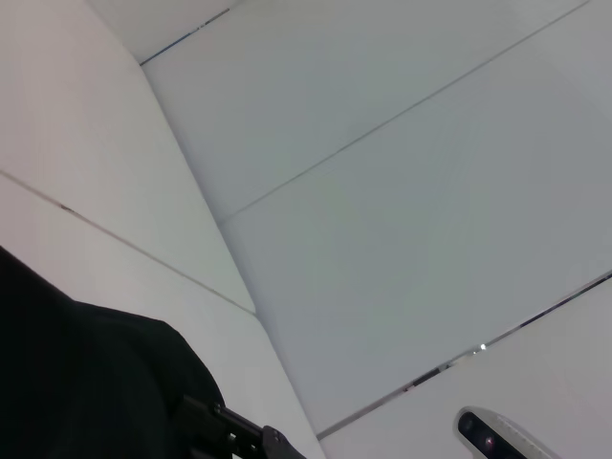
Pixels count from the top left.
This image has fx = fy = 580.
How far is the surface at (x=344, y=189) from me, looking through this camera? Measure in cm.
94.0
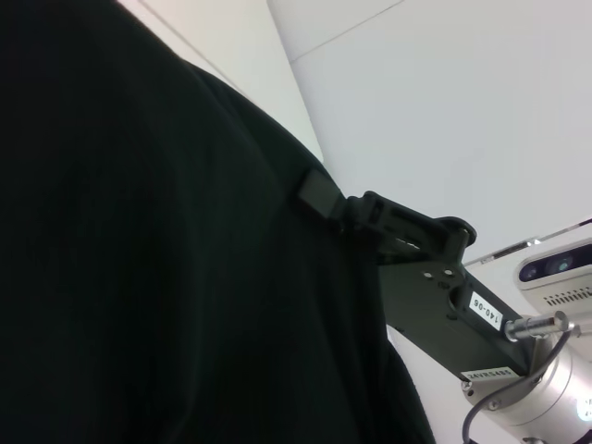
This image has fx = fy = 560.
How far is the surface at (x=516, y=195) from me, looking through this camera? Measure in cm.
70.6
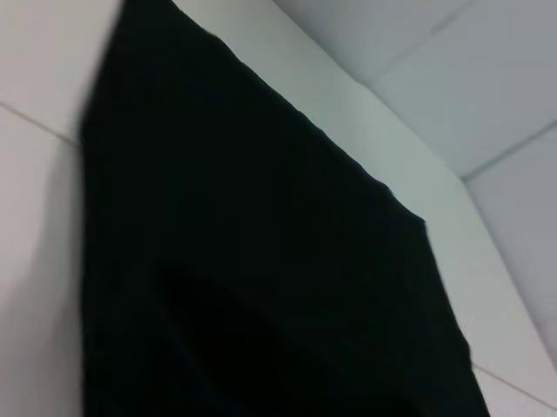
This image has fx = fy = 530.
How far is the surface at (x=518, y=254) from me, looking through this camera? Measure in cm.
107.4
